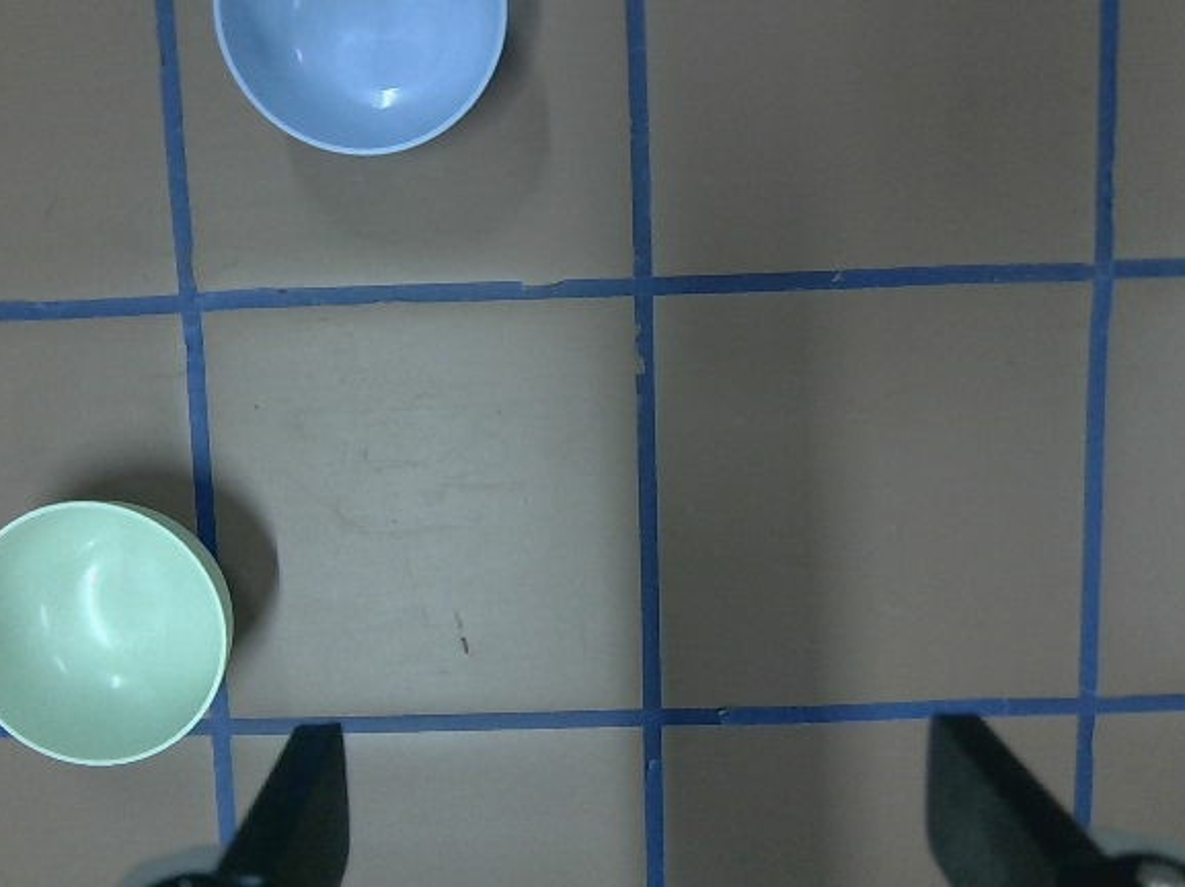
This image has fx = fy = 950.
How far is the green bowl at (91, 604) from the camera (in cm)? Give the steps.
True span ~ 13.1 cm
Edges: (94, 504), (94, 764)
Span in pixels = 764 - 504 = 260 px
Depth = focal length * true span / span in pixels = 950 * 13.1 / 260 = 47.9 cm
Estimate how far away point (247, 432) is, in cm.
51.6
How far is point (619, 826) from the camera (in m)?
0.538
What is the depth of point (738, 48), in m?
0.488
